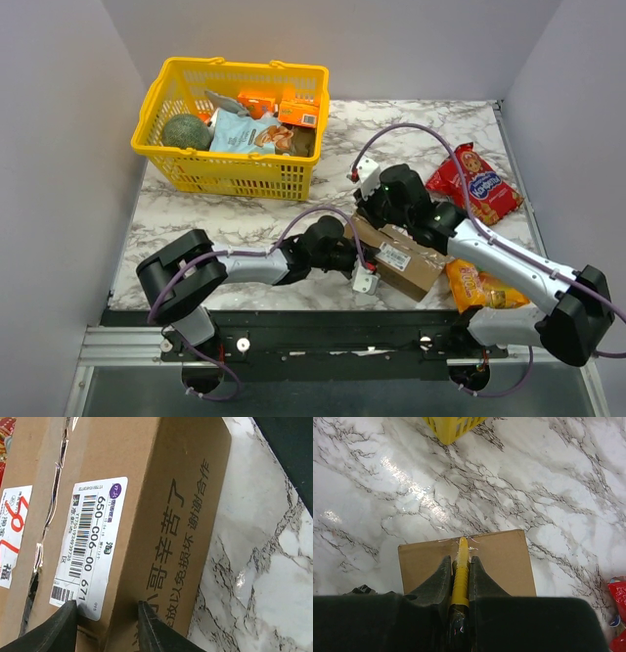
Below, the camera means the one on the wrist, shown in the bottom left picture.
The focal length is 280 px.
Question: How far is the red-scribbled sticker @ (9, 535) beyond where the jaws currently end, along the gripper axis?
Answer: About 68 mm

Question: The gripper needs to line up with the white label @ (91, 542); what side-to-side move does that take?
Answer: 9 mm left

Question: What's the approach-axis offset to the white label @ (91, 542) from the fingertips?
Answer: About 24 mm

